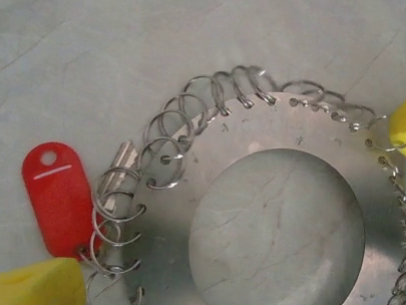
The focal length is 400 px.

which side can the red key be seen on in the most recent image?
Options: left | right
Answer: left
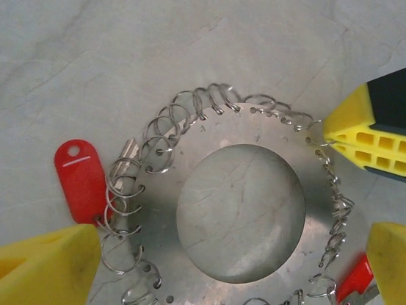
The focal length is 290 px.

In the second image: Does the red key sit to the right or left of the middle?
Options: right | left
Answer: left
